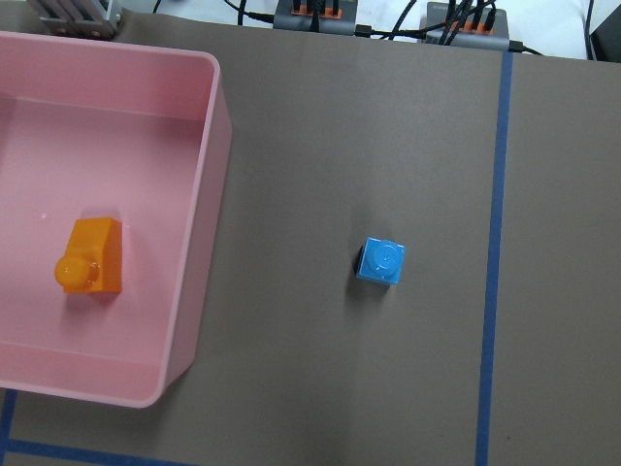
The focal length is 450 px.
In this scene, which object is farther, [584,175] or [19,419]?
[584,175]

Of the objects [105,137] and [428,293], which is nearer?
[428,293]

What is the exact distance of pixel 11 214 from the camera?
1.323 feet

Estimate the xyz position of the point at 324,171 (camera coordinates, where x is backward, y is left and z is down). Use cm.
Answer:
(-40.9, -1.2, -5.5)

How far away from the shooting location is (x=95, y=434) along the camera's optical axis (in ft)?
1.211

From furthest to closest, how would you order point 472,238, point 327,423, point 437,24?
point 437,24 > point 472,238 > point 327,423

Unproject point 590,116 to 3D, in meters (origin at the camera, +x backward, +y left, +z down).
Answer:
(-0.416, -0.259, -0.107)

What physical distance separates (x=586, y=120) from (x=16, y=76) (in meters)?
0.510

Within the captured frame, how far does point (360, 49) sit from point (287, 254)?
0.691 feet

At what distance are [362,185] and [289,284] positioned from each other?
11.1 centimetres

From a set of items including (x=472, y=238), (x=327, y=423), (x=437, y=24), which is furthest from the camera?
(x=437, y=24)

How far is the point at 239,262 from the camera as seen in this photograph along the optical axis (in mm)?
394

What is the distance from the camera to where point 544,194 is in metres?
0.403

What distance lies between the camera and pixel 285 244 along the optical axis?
15.63 inches

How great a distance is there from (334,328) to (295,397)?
0.065 metres

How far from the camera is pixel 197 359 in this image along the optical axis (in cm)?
38.0

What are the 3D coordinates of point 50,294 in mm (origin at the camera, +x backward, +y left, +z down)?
(-390, 227, 55)

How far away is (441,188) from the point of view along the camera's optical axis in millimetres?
405

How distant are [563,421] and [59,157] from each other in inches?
19.50

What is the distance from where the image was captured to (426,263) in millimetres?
393

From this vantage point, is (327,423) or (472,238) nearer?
(327,423)

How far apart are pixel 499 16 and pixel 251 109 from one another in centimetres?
32.5

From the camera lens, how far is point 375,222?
0.400m
